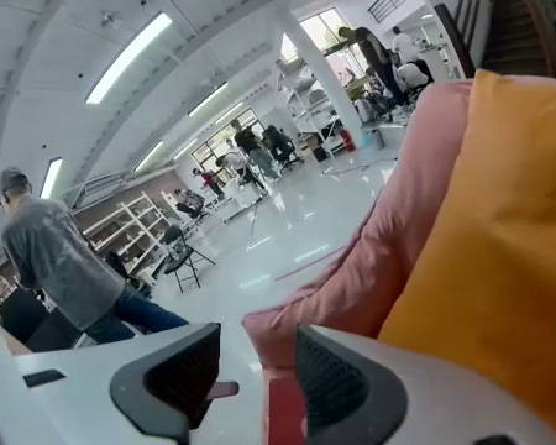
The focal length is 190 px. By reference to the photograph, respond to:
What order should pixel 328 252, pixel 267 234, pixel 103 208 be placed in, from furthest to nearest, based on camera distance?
pixel 103 208 > pixel 267 234 > pixel 328 252

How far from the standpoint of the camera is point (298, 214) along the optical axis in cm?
234.2

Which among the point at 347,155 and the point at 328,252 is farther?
the point at 347,155

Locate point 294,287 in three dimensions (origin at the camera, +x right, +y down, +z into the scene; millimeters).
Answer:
(130, 483, 1349)

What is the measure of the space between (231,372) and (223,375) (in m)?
0.07

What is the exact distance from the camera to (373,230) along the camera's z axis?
0.36m

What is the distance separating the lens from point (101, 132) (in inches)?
90.86

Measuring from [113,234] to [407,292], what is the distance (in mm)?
5128

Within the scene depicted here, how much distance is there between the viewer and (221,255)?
2606 mm

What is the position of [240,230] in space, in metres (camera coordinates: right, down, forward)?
(-0.621, 0.130, 3.030)

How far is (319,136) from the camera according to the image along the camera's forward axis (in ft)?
11.86

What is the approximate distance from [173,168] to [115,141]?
190.2 cm

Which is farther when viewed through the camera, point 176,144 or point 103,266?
point 176,144

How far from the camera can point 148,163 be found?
4.18 metres

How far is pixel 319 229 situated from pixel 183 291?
2.01 meters

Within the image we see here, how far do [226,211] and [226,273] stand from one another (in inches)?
81.82

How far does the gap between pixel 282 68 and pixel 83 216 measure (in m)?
5.24

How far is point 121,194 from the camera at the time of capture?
393.2cm

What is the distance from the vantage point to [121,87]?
6.109 ft

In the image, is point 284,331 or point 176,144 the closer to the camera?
point 284,331

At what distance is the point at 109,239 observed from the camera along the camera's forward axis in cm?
323.4

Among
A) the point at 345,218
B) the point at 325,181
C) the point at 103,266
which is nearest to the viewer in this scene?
the point at 103,266

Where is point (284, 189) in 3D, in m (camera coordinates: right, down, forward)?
(0.130, -0.614, 3.490)
